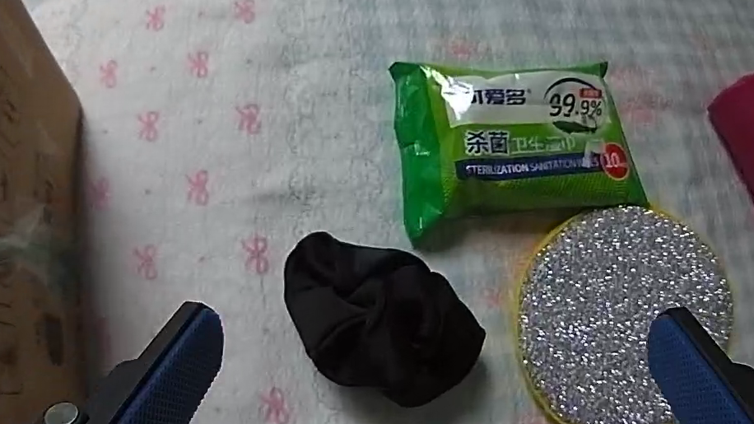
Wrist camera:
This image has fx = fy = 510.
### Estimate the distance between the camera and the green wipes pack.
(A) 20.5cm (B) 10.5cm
(A)

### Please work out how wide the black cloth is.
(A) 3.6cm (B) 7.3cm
(B)

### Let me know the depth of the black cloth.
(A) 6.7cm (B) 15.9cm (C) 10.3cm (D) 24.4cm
(B)

